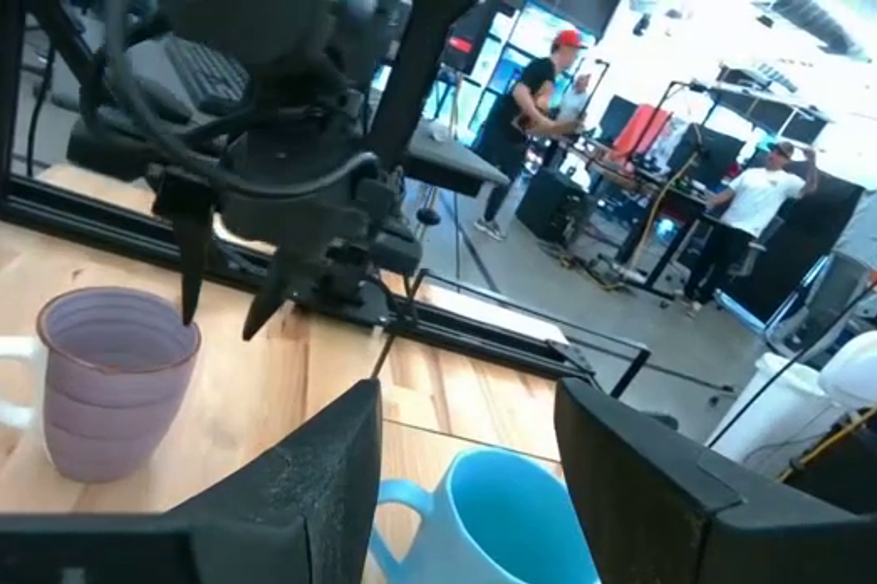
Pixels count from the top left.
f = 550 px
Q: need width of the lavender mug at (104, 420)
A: 9.5cm
